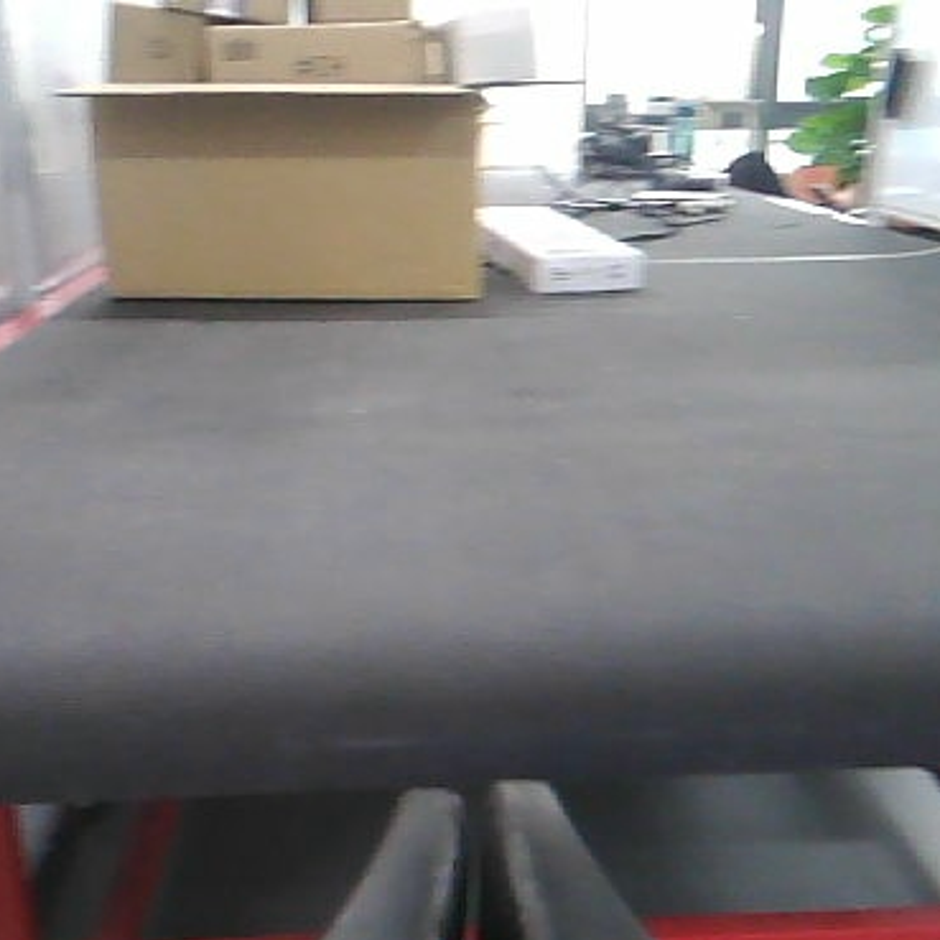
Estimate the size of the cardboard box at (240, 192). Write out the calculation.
Actual size: about 45.2 cm
Edges: (98, 192), (475, 192)
Size in the image = 475 - 98 = 377 px
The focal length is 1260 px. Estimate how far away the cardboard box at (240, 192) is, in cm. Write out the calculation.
Depth = focal length * actual size / size in the image = 1260 * 45.2 / 377 = 151.1 cm
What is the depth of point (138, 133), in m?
1.49
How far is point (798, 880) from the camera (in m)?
1.71
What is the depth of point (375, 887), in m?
0.10
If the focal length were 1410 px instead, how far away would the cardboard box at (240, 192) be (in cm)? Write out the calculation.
Depth = focal length * actual size / size in the image = 1410 * 45.2 / 377 = 169.1 cm
